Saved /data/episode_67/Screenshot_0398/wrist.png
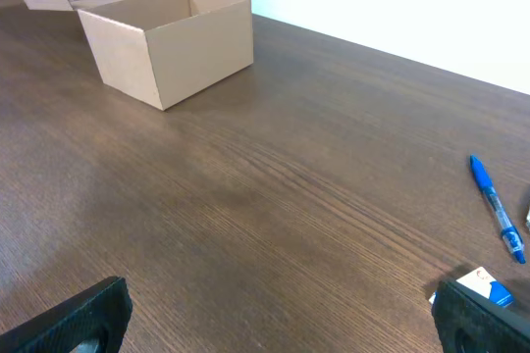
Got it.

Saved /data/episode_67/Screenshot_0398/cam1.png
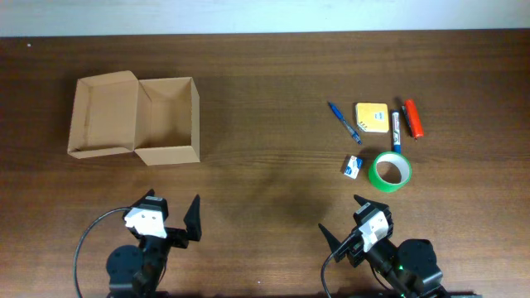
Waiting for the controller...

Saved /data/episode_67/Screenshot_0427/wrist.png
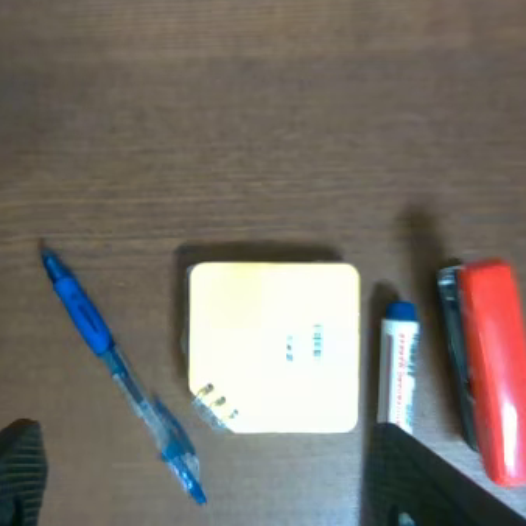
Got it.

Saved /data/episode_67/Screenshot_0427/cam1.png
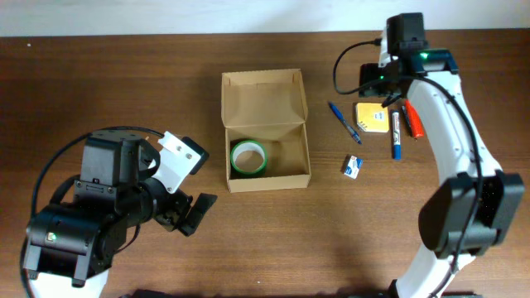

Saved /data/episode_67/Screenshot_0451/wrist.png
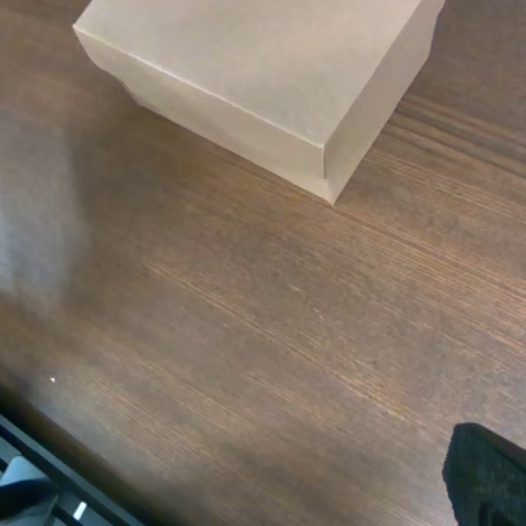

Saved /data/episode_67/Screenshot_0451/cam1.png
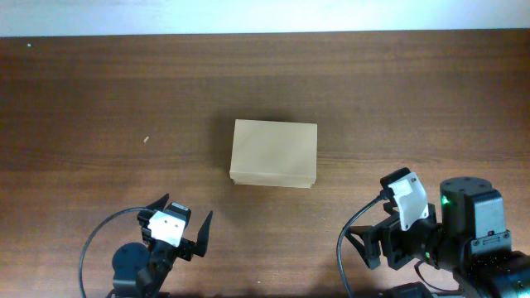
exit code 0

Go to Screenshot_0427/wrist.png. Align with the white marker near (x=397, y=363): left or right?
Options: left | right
right
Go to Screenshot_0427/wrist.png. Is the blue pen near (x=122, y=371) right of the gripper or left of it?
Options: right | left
left
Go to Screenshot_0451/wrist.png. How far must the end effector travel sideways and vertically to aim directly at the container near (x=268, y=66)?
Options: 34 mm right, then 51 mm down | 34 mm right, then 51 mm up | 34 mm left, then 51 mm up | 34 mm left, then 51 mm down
34 mm right, then 51 mm up
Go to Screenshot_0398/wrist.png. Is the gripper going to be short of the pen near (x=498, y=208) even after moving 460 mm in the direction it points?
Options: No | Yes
No
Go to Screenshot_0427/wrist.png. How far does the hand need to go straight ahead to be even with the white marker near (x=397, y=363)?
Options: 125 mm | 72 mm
125 mm
